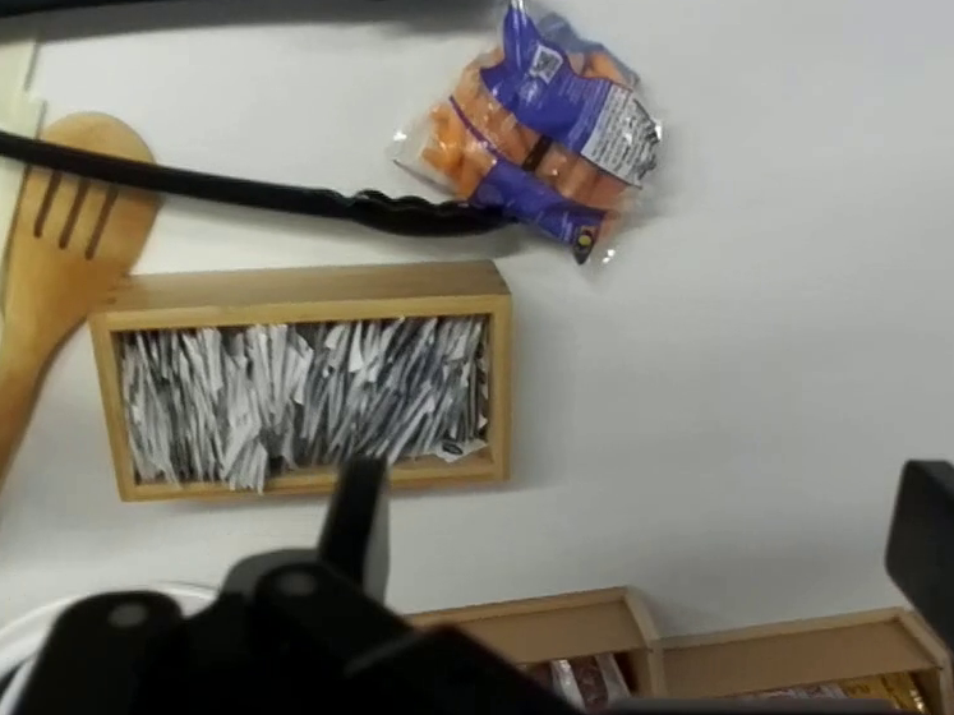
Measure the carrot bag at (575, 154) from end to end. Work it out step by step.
True size ≈ 9.7 cm
Opposite edges: (460, 77), (638, 197)
Size in pixels = √((638 − 460)² + (197 − 77)²) = 215 px
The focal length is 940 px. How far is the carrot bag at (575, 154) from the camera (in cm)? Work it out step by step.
Depth = focal length × true size ÷ size in pixels = 940 × 9.7 ÷ 215 = 42.4 cm
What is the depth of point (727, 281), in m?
0.475
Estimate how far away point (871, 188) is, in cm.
46.3
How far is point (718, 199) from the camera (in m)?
0.458
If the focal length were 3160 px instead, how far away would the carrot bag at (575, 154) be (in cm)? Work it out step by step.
Depth = focal length × true size ÷ size in pixels = 3160 × 9.7 ÷ 215 = 142.6 cm
